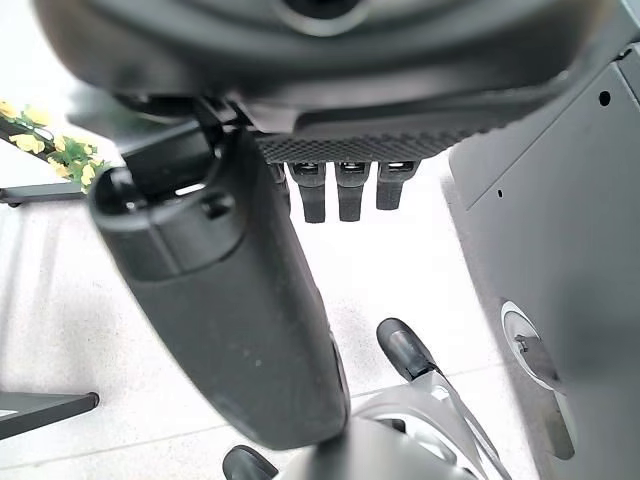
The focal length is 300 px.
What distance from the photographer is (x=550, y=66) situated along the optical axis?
4.8 cm

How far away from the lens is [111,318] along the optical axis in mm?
640

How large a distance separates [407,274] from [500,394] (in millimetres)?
263

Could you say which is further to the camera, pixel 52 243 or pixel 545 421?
pixel 52 243

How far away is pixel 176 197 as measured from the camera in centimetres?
6.1

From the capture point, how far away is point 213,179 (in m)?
0.061

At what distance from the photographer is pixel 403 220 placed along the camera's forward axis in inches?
24.03

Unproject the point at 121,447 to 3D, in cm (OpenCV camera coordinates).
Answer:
(-39.5, 40.0, 58.7)

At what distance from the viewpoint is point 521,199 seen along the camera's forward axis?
0.296m

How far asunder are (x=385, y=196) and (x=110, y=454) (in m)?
0.763

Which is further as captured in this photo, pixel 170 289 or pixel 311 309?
pixel 311 309

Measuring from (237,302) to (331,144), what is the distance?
4.9 centimetres

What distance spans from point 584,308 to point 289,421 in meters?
0.282

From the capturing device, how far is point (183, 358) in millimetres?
79

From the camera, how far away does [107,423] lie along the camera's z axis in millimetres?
598

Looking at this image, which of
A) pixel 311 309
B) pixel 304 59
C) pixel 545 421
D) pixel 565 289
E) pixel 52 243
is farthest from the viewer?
pixel 52 243

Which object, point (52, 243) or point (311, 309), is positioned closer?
point (311, 309)

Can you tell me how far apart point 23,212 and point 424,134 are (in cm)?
97.8

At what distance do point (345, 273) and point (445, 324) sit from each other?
21.1 cm

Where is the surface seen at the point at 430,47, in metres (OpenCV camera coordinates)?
(0.017, -0.031, 0.047)

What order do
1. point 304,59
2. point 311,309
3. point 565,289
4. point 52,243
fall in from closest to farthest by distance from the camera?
point 304,59
point 311,309
point 565,289
point 52,243

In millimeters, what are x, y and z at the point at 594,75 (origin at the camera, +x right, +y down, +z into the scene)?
(202, -126, 219)

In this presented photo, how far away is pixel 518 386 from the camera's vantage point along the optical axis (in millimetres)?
531
